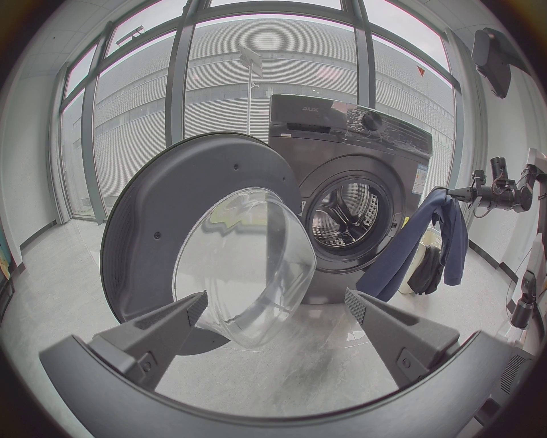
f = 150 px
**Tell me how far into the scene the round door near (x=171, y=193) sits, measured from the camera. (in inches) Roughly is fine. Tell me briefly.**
About 5 inches from the camera.

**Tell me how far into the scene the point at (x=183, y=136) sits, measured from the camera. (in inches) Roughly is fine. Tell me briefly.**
About 39 inches from the camera.

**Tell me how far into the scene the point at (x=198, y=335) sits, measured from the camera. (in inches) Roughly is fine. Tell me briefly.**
About 8 inches from the camera.

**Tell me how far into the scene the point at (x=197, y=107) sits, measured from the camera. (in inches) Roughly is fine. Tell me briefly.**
About 37 inches from the camera.

